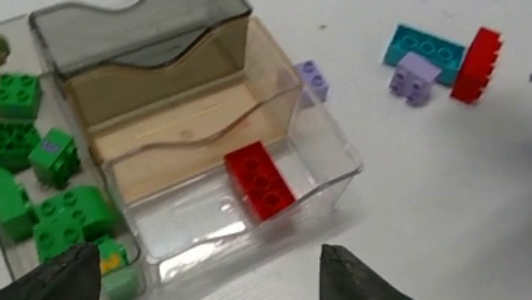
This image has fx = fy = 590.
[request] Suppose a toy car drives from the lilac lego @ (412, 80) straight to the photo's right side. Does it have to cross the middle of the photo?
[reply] No.
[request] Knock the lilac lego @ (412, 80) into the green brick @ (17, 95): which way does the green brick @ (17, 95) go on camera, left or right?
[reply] Left.
